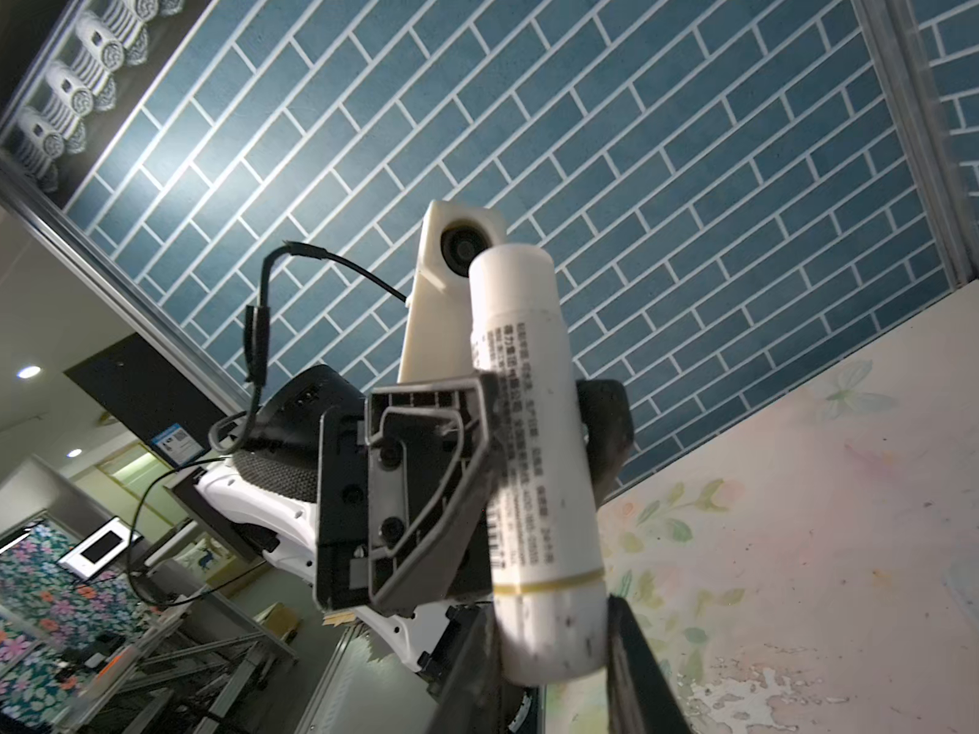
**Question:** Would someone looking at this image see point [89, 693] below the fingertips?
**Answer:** yes

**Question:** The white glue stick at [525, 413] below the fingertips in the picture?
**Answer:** no

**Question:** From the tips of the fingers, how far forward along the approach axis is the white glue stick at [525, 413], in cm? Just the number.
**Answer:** 1.7

